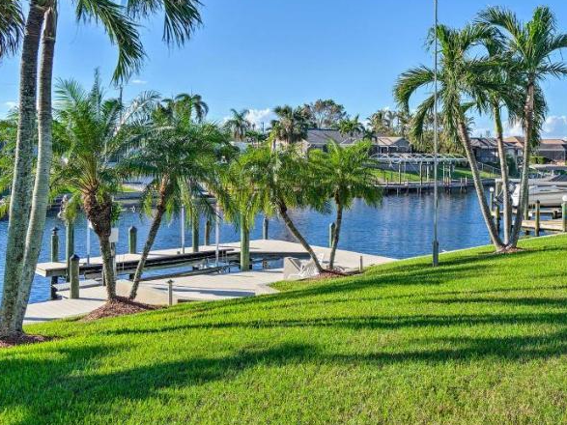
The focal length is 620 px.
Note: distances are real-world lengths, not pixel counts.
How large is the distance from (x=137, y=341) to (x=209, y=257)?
19717 millimetres

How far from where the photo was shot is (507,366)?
567 cm

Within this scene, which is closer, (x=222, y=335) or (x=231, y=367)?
(x=231, y=367)

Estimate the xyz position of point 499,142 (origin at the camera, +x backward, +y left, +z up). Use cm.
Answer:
(-1762, -646, 205)

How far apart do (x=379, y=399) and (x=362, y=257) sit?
1970cm

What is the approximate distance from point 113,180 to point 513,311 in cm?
1129

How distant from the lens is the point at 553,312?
767 cm

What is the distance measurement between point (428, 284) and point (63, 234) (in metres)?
33.6

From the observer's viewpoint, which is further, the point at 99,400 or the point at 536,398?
the point at 99,400

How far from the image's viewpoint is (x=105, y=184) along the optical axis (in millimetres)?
16424

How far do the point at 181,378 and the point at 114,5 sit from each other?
7.28m

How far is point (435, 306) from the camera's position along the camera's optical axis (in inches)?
356

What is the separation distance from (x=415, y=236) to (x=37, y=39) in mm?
30130

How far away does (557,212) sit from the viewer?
41.5 metres

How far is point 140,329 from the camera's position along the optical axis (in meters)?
9.86

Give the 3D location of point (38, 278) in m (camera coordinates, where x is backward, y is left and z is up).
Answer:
(-26.64, 9.21, -2.39)

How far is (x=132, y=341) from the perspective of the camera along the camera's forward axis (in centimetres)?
871

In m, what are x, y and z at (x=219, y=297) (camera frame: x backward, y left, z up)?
(-18.91, 1.69, -2.36)

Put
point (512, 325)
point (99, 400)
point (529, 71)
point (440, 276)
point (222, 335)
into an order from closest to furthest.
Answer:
point (99, 400)
point (512, 325)
point (222, 335)
point (440, 276)
point (529, 71)

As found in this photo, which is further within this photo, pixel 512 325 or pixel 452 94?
pixel 452 94

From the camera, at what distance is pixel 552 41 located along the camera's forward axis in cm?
1551

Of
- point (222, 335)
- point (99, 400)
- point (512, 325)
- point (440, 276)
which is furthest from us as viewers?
point (440, 276)

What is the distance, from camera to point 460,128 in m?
16.9
